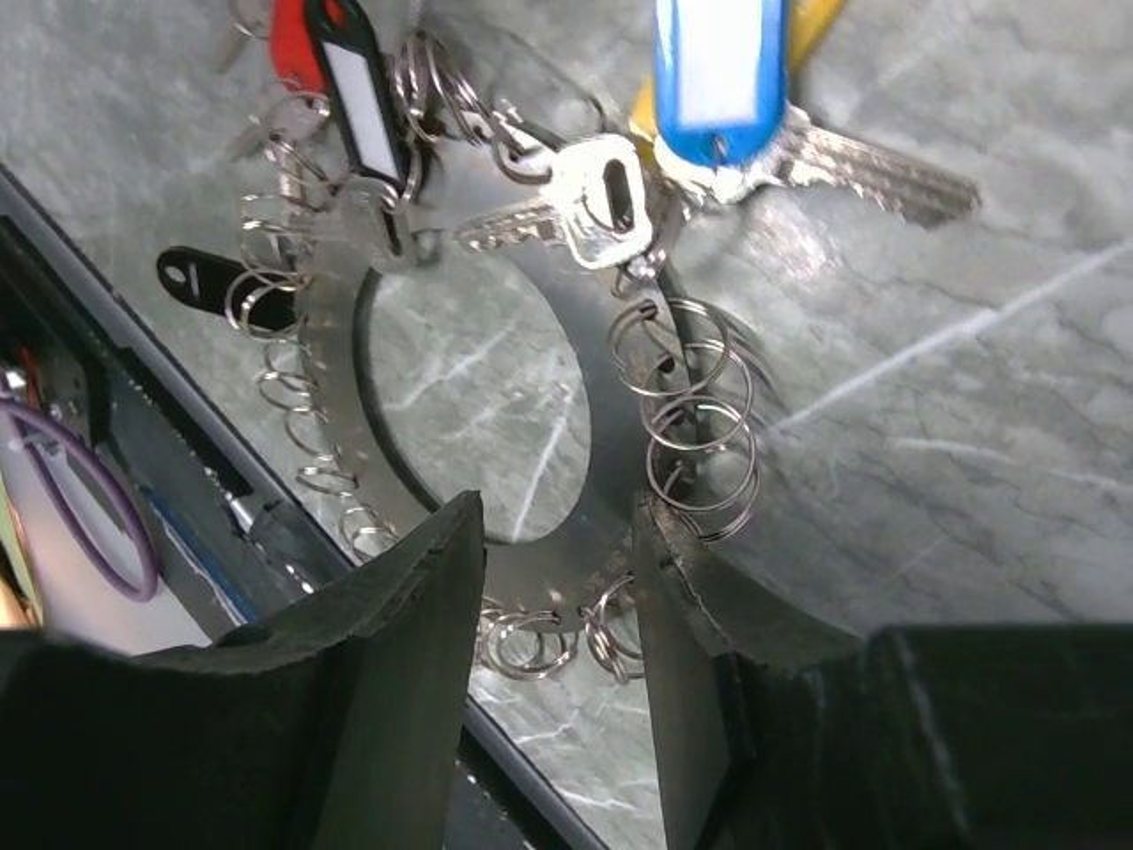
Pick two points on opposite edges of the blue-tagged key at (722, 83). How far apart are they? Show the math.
Real size ≈ 2.2 cm
Edges: (655, 83), (786, 83)
Size in pixels = 786 − 655 = 131 px
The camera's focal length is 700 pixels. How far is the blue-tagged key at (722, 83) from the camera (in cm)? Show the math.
Depth = focal length × real size ÷ size in pixels = 700 × 2.2 ÷ 131 = 11.8 cm
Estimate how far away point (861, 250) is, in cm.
11.7
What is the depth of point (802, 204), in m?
0.121
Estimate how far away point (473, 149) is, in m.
0.157
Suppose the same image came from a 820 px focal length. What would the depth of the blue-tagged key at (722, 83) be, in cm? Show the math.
Depth = focal length × real size ÷ size in pixels = 820 × 2.2 ÷ 131 = 13.8 cm
